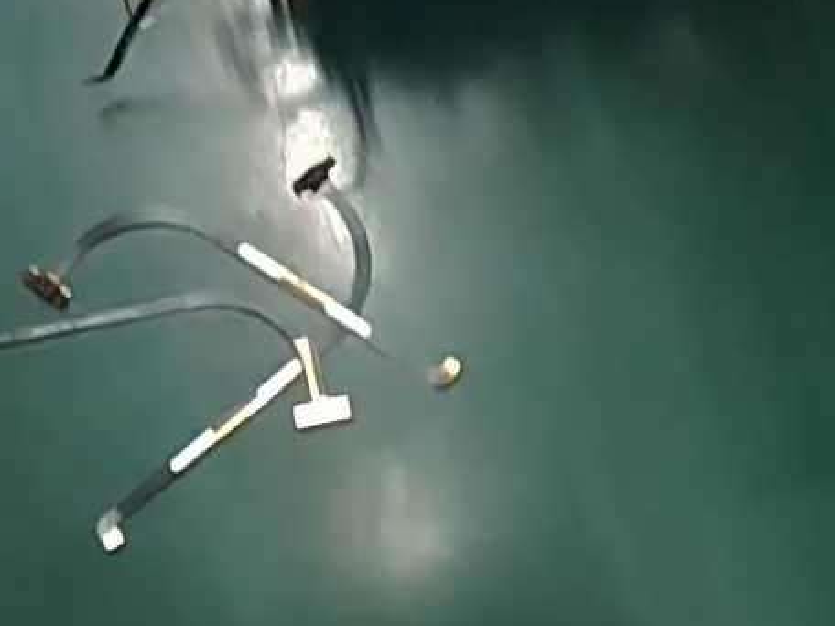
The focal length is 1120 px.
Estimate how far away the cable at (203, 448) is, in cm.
21.9
